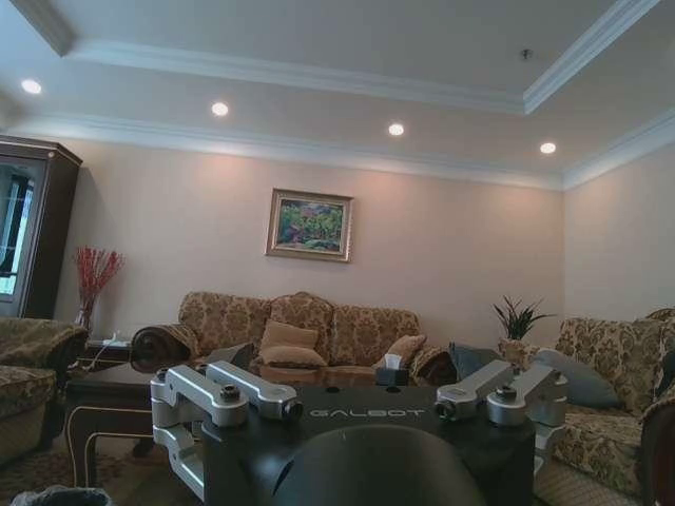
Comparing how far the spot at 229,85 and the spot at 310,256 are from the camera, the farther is the spot at 310,256.
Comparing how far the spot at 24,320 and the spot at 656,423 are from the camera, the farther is the spot at 24,320.
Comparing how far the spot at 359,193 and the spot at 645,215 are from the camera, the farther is the spot at 359,193.
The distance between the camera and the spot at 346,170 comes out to 4.22 m.
